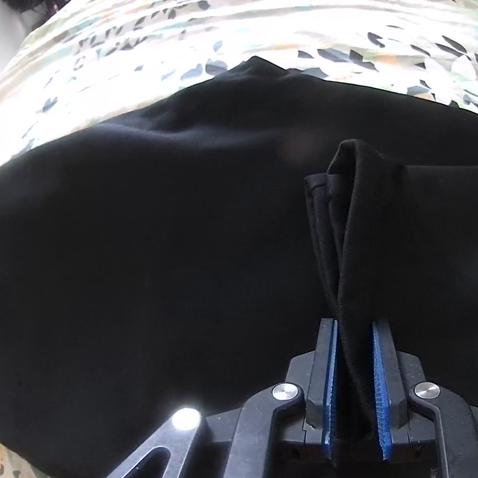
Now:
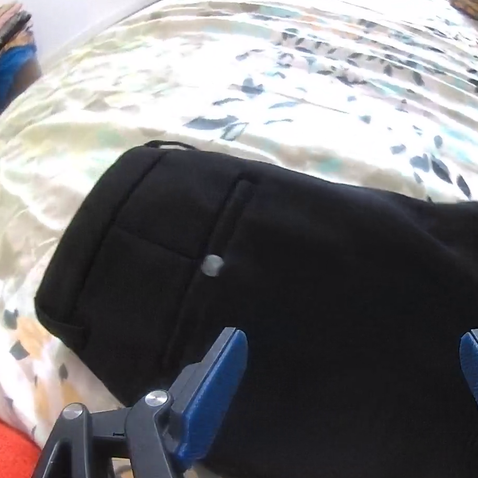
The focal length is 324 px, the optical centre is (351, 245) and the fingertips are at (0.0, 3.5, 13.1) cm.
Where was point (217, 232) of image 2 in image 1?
out of view
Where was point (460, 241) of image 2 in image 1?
[201, 118]
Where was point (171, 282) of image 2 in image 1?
out of view
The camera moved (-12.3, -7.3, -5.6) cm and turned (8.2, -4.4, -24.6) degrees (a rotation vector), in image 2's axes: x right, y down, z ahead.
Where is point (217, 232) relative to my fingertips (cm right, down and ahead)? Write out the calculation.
In image 1: out of view, so can't triangulate
Depth by eye ≈ 16.9 cm
Right of the camera ≈ -7.4 cm
Down from the camera ≈ -0.8 cm
From the fingertips = (right, down, depth) - fingertips = (-7.4, -0.8, 16.9) - (0.0, 3.5, 13.1) = (-7.4, -4.3, 3.8) cm
If I closed now, would that point be between the fingertips? no
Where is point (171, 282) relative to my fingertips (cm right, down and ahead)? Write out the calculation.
In image 1: out of view, so can't triangulate
Depth by eye ≈ 15.2 cm
Right of the camera ≈ -9.5 cm
Down from the camera ≈ 2.0 cm
From the fingertips = (right, down, depth) - fingertips = (-9.5, 2.0, 15.2) - (0.0, 3.5, 13.1) = (-9.5, -1.5, 2.1) cm
If I closed now, would that point be between the fingertips? no
